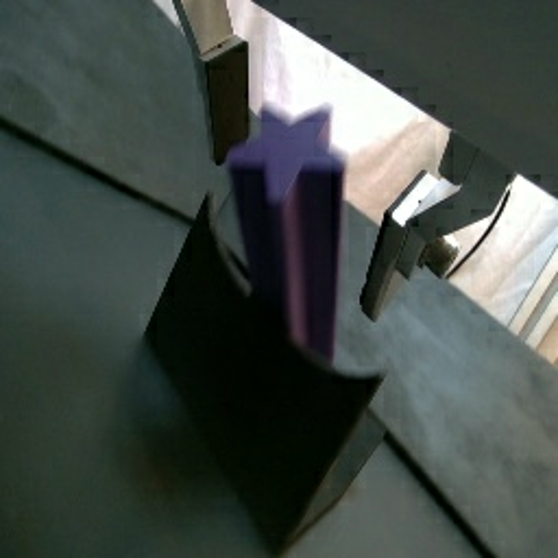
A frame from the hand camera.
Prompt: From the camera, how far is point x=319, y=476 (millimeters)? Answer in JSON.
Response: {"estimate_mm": 140}

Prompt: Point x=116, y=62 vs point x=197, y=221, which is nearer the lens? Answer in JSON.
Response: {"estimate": "point x=197, y=221"}

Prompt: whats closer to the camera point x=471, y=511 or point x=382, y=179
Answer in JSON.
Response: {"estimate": "point x=471, y=511"}

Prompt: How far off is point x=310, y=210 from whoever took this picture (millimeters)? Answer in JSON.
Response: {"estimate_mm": 128}

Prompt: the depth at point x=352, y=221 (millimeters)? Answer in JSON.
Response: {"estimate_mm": 514}

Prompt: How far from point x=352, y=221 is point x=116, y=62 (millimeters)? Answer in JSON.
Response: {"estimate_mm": 345}

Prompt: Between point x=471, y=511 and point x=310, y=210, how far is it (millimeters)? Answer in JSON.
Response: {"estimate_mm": 292}

